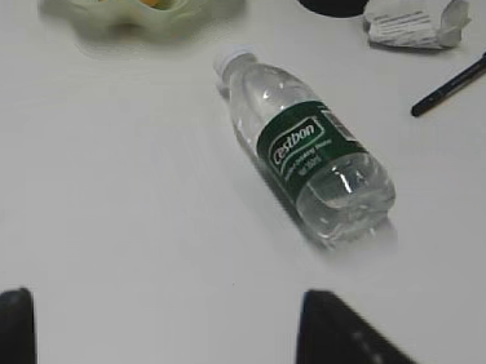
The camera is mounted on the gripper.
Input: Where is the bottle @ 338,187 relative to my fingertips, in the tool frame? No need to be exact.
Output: Right: 11 centimetres, down: 8 centimetres, forward: 26 centimetres.
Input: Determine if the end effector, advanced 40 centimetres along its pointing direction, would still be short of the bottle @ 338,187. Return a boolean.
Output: False
